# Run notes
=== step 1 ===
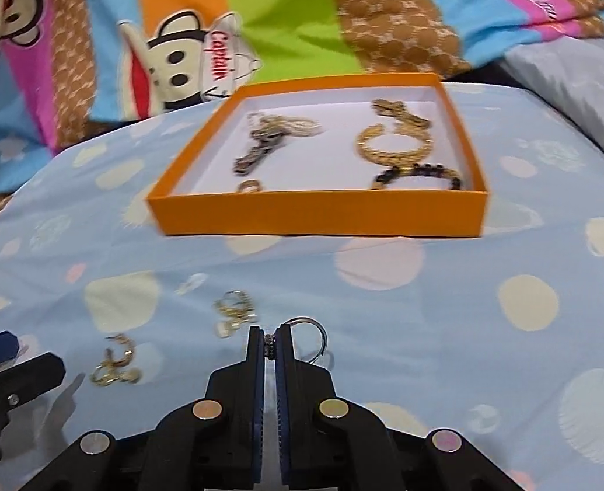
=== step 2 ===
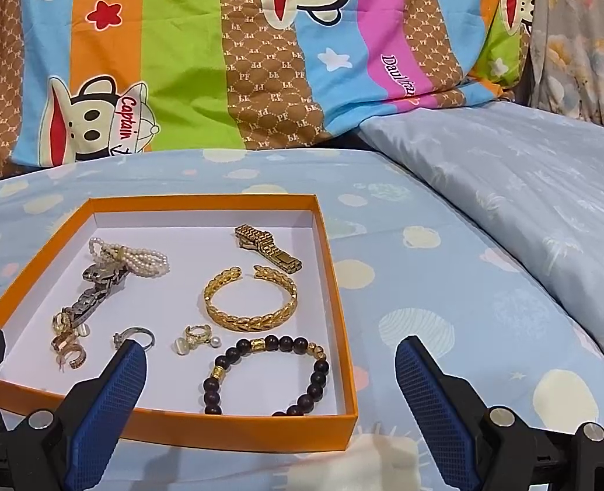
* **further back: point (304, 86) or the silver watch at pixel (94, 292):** point (304, 86)
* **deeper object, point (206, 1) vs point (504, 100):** point (504, 100)
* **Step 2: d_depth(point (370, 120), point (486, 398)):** 15 inches
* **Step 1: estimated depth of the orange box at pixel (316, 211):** 8 inches
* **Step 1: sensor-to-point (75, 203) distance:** 12 inches
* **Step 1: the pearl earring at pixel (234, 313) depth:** 7 inches
